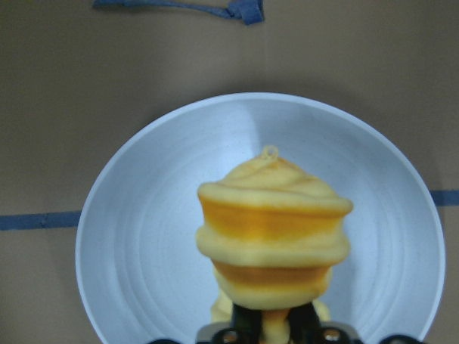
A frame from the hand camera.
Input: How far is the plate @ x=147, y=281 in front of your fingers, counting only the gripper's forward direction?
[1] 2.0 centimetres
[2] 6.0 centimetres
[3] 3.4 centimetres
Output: 2
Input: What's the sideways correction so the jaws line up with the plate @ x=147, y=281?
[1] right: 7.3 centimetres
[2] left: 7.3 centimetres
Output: 2
